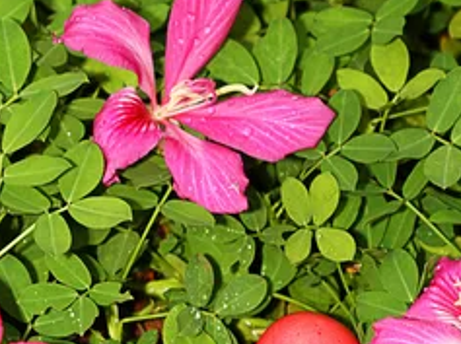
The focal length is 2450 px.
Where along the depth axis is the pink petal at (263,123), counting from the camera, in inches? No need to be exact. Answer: 37 inches
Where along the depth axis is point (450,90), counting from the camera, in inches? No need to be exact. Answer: 37 inches
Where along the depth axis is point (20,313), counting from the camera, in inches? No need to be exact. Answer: 36 inches
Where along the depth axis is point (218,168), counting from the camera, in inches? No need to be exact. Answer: 36 inches
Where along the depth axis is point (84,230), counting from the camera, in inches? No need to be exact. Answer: 37 inches
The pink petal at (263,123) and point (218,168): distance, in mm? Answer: 28 millimeters
